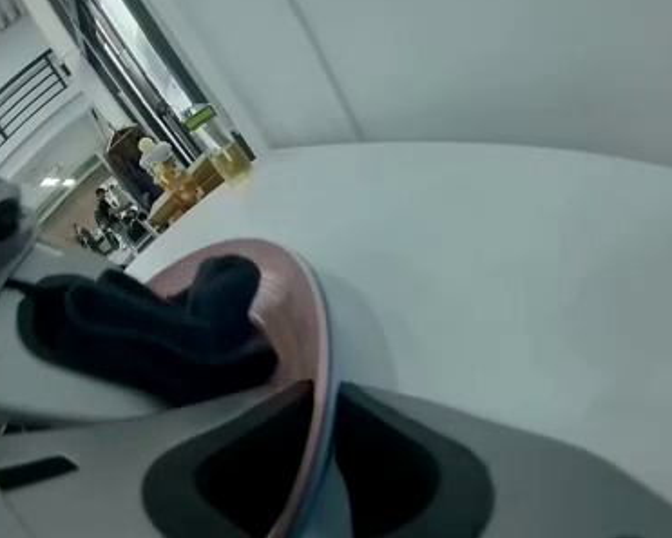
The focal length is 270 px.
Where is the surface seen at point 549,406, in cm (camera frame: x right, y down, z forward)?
(8.9, 5.8, 9.1)

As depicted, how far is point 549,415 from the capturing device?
0.291 ft

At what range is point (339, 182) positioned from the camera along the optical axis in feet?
1.030

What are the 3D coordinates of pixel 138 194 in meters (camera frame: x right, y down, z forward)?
(-2.311, -0.844, 2.692)

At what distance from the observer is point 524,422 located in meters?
0.092

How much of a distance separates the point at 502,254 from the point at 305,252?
0.534ft

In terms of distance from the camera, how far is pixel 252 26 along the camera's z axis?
0.365m

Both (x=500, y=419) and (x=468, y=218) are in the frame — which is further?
(x=468, y=218)

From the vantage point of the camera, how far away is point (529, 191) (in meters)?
0.167

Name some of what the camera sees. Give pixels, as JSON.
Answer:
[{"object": "cloth", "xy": [153, 312]}]

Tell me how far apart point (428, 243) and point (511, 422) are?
122mm

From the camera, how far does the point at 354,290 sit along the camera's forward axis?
0.622 feet

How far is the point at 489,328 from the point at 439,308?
0.030 m

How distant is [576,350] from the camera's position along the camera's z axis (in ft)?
0.321

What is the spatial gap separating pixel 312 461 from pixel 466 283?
0.121 m

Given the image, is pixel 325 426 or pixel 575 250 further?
pixel 575 250

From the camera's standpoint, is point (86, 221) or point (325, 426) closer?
point (325, 426)

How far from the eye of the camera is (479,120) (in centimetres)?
27.7
